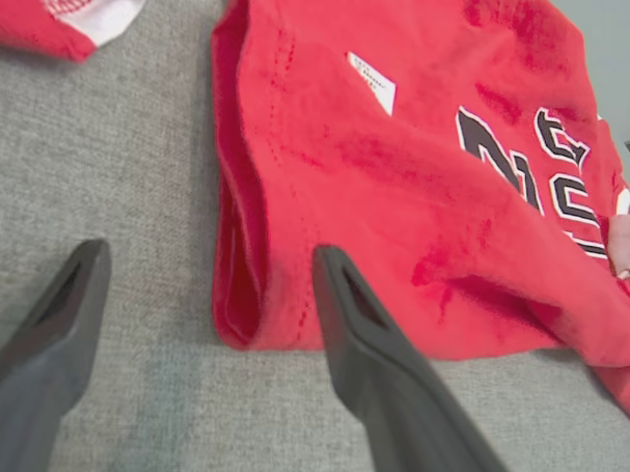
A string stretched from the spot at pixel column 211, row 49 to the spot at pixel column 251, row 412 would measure 3.9 inches.
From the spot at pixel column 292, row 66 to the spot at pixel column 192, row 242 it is 2.5 inches.
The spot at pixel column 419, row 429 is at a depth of 2.9 inches.
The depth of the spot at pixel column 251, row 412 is 5.0 inches.
